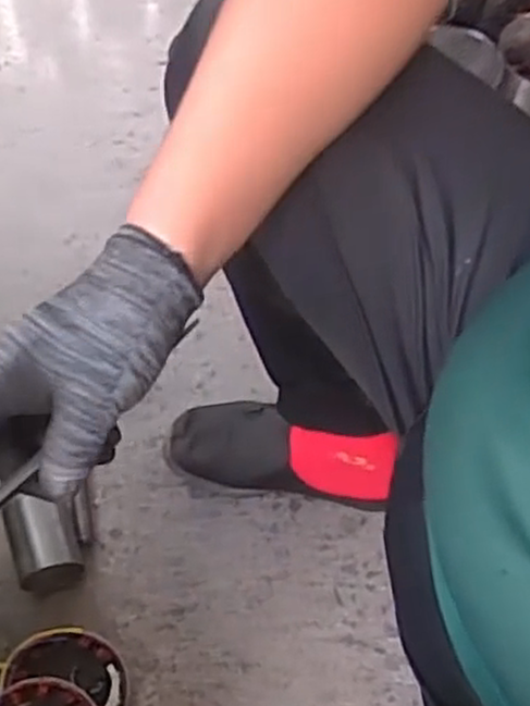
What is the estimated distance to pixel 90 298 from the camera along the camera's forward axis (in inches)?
16.49

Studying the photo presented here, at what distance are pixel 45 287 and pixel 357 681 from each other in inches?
23.64

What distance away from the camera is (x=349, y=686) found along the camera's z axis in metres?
0.805

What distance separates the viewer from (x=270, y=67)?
0.413 m

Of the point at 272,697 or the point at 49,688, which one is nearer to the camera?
the point at 49,688

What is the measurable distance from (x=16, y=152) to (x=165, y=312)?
83.5cm

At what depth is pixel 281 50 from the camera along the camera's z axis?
0.415 m

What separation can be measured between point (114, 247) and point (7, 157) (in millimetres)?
809

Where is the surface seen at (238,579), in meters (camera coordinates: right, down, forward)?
(-0.027, 0.241, 0.859)

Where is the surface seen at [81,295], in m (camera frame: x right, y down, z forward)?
(-0.093, -0.028, 0.422)

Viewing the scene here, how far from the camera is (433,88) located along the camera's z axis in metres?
0.513

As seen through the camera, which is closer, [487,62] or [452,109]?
[452,109]

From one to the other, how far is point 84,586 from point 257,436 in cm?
24.5

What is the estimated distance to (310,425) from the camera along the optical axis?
0.800m

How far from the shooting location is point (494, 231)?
542mm

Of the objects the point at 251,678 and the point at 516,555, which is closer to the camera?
the point at 516,555

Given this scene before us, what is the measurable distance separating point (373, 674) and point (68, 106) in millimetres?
860

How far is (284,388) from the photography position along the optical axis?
0.769 metres

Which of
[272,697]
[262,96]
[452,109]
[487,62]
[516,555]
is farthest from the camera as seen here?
[487,62]

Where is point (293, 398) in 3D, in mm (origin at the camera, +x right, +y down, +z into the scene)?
(25, 44, 777)

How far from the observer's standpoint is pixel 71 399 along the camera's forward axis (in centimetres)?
40.3

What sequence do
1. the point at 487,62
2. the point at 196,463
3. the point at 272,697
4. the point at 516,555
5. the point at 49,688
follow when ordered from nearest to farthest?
the point at 516,555 < the point at 49,688 < the point at 272,697 < the point at 196,463 < the point at 487,62

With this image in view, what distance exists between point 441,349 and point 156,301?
0.215 metres
